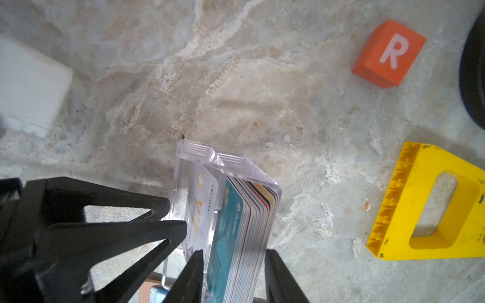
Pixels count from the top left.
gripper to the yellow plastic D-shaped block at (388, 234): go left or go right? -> That's right.
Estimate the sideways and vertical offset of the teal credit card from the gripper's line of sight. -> Move 1 mm to the left and 18 mm up.
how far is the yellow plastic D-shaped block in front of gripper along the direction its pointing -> Estimated 40 mm.
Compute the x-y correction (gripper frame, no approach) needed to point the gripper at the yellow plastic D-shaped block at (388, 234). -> To center the yellow plastic D-shaped block at (388, 234) on the tool axis, the gripper moves 132 mm to the right and 27 mm down.
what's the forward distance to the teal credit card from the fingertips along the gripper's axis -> Estimated 14 mm.
